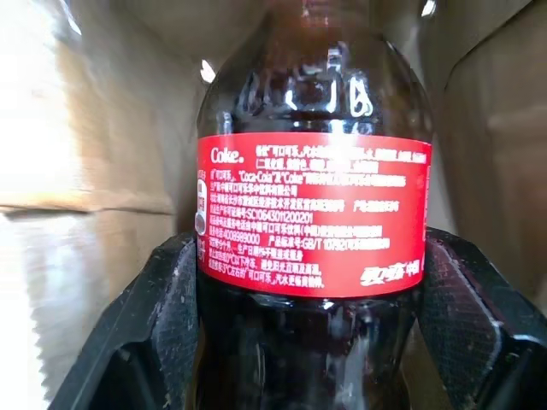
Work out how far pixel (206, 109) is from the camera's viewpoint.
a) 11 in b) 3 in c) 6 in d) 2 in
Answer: b
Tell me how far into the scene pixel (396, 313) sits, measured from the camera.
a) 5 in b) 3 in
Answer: b
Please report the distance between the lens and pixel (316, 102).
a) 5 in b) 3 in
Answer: b
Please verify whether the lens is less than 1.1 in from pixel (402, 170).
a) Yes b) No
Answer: b
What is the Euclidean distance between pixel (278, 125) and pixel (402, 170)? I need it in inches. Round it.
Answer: 1 in
